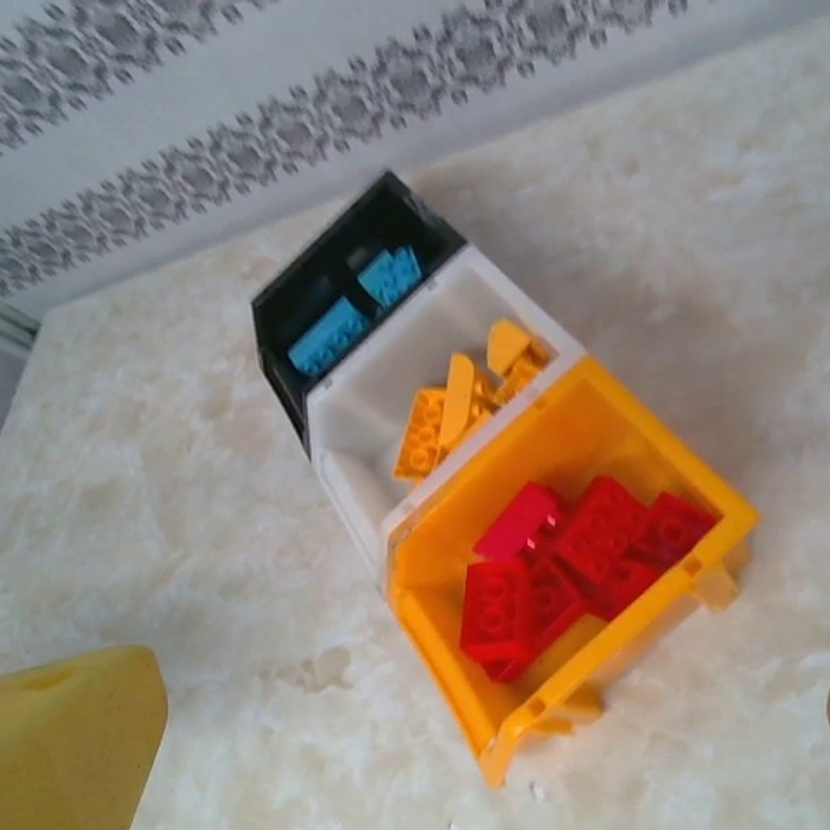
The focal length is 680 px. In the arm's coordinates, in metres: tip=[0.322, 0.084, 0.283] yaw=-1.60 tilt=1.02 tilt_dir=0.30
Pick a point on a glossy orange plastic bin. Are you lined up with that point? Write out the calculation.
Glossy orange plastic bin: at (587, 431)
Going straight down, the gripper lands at: (771, 750)
Gap right in the image ≈ -0.059 m
Gap up in the image ≈ 0.153 m
Image right, in the arm's axes = (cos(yaw), sin(yaw)) = (cos(-1.60), sin(-1.60)) = (-0.029, -1.000)
Image up, in the arm's axes = (-sin(yaw), cos(yaw)) = (1.000, -0.029)
Move = gap right · image right + gap up · image up = -0.059 · (-0.029, -1.000) + 0.153 · (1.000, -0.029) = (0.155, 0.055) m
Target = tip + move = (0.322, 0.084) + (0.155, 0.055) = (0.477, 0.139) m
Length of the move = √(0.155² + 0.055²) = 0.164 m
Lined up (within 0.02 m)? 0.164 ≥ 0.02, so no
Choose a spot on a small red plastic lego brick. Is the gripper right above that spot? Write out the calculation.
Small red plastic lego brick: at (533, 514)
Going straight down, the gripper lands at: (771, 750)
Gap right in the image ≈ -0.088 m
Gap up in the image ≈ 0.110 m
Image right, in the arm's axes = (cos(yaw), sin(yaw)) = (cos(-1.60), sin(-1.60)) = (-0.029, -1.000)
Image up, in the arm's axes = (-sin(yaw), cos(yaw)) = (1.000, -0.029)
Move = gap right · image right + gap up · image up = -0.088 · (-0.029, -1.000) + 0.110 · (1.000, -0.029) = (0.113, 0.085) m
Target = tip + move = (0.322, 0.084) + (0.113, 0.085) = (0.435, 0.169) m
Length of the move = √(0.113² + 0.085²) = 0.141 m
Lined up (within 0.02 m)? 0.141 ≥ 0.02, so no
